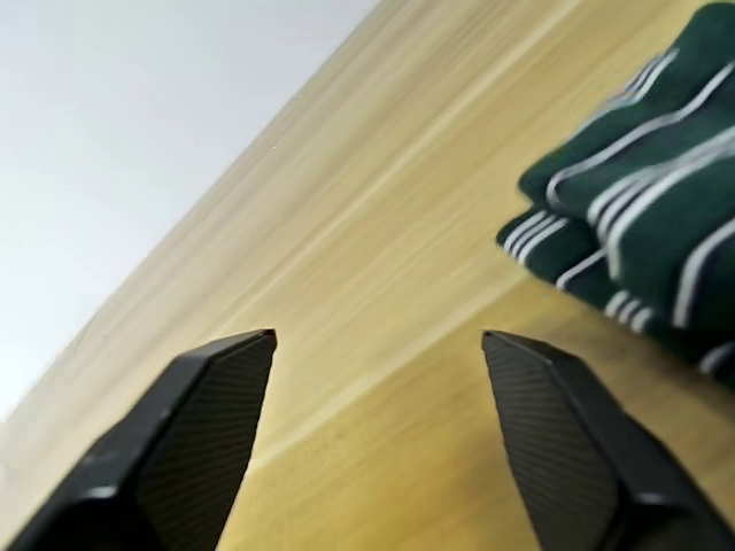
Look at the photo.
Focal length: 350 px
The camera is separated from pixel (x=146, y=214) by 50.6 centimetres.
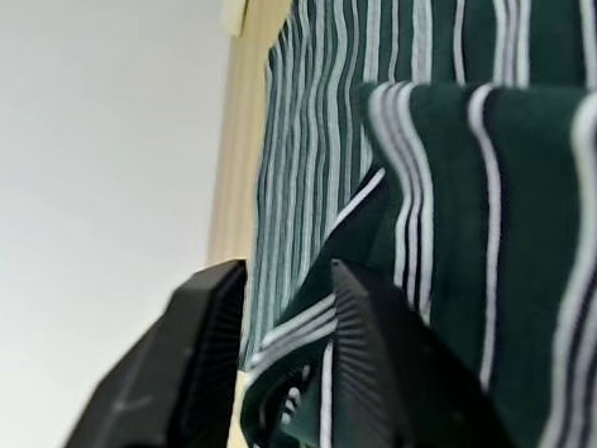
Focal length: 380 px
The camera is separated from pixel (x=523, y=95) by 9.0 centimetres.
